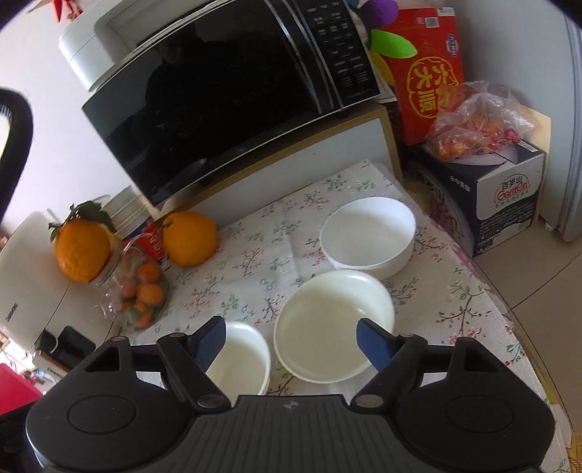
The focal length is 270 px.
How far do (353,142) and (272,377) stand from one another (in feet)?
1.385

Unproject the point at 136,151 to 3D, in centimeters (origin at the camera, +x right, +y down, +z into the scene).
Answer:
(-25.4, -17.2, 36.4)

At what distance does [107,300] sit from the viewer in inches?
14.55

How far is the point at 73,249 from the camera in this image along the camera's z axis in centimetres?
29.5

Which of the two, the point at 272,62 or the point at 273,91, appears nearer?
the point at 272,62

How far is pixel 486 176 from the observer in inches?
16.65

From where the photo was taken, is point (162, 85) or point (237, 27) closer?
point (237, 27)

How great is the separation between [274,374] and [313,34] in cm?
45.4

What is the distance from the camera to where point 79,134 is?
1.774ft

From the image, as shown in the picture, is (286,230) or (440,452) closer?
(440,452)

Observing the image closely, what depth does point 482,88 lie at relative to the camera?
369 millimetres

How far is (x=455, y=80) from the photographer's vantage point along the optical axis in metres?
0.468

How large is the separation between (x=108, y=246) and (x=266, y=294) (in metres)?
0.264

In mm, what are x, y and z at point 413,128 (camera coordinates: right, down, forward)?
(298, -315, 563)

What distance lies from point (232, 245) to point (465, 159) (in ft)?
1.717

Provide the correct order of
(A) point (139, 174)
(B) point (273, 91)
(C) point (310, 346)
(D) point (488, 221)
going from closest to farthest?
(C) point (310, 346), (B) point (273, 91), (A) point (139, 174), (D) point (488, 221)

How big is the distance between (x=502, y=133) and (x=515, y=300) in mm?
377

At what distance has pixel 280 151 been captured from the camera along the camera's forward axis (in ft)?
1.522

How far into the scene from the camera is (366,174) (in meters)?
0.435

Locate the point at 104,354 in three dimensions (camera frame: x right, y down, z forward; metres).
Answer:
(-0.063, 0.033, 0.070)

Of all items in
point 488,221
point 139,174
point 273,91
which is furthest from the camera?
point 488,221

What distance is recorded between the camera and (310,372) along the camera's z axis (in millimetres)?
227

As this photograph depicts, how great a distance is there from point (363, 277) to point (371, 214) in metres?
0.116
